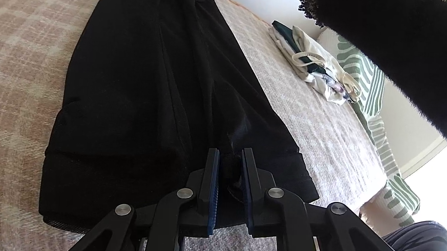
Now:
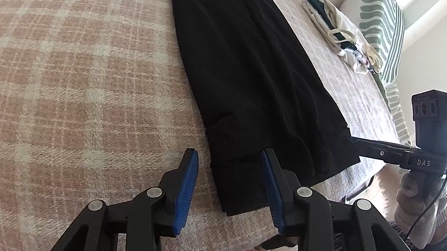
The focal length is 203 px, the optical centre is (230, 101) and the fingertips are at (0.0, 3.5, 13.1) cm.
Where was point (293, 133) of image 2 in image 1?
[173, 141]
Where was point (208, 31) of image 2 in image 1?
[117, 34]
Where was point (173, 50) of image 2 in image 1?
[72, 46]
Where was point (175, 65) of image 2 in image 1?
[67, 59]
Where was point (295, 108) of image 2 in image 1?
[208, 118]
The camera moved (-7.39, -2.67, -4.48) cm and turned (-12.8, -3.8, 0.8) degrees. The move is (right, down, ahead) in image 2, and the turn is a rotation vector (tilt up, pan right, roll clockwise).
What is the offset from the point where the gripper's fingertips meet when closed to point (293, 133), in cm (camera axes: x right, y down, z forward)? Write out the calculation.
In image 1: (173, 141)
Lens distortion: small
With the camera's turn undone = (173, 141) rotated by (12.8, 3.8, -0.8) degrees = (188, 96)
Parallax in x = 188 - 293 = -105 px
Pixels from centre = 188 - 230 = -42 px
Depth = (focal length * move right - pixels from centre * move ahead) / parallax = (203 * (-7.39) - (-42) * (-4.48)) / (-105) = (-1500.17 - 188.16) / (-105) = -1688.33 / (-105) = 16.1 cm
Right of the camera ≈ 5.2 cm
Down from the camera ≈ 2.6 cm
Offset = (right, down, depth) - fingertips = (5.2, 2.6, 16.1) - (0.0, 3.5, 13.1) = (5.2, -0.9, 3.0) cm
If I closed now, would that point be between the fingertips? no
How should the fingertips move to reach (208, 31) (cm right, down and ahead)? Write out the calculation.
In image 1: (117, 34)
Lens distortion: too large to triangulate
Depth ≈ 19.3 cm
Right of the camera ≈ -2.2 cm
Down from the camera ≈ -7.0 cm
Offset = (right, down, depth) - fingertips = (-2.2, -7.0, 19.3) - (0.0, 3.5, 13.1) = (-2.2, -10.5, 6.2) cm
If I closed now, would that point be between the fingertips? no
